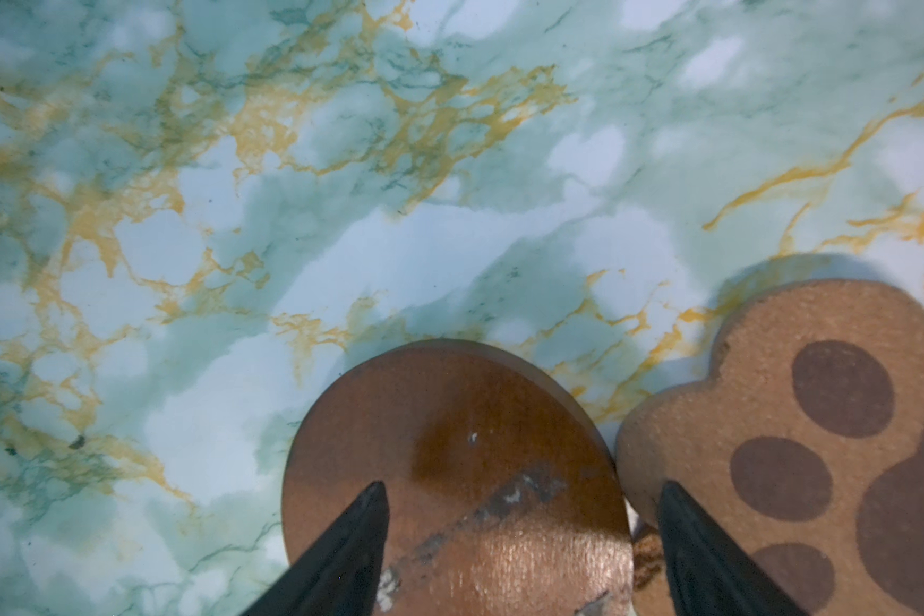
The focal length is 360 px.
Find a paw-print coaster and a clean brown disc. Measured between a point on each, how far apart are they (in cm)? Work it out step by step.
Paw-print coaster: at (835, 443), depth ≈ 9.2 cm
Clean brown disc: at (446, 419), depth ≈ 10.4 cm
Difference across the image ≈ 10.2 cm
Depth difference = 10.4 - 9.2 = 1.2 cm
Distance = √(difference across the image² + depth difference²) = √(10.2² + 1.2²) = 10.3 cm
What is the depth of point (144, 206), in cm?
12.7
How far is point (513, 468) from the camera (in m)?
0.103
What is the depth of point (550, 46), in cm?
9.9
